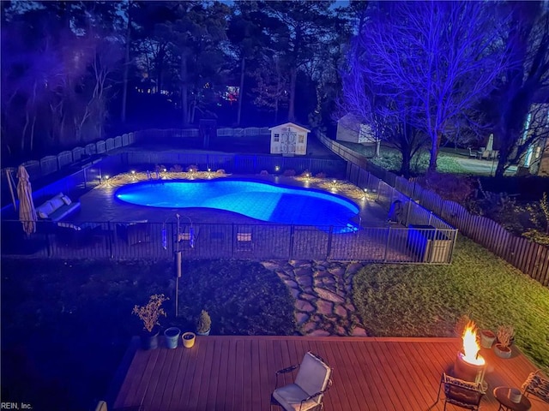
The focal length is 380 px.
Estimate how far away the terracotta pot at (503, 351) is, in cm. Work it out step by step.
Endpoints: (493, 350), (511, 350)
Physical size ≈ 34.8 cm
Size in pixels = 511 − 493 = 18 px
Depth = focal length × physical size ÷ size in pixels = 380 × 34.8 ÷ 18 = 734.7 cm
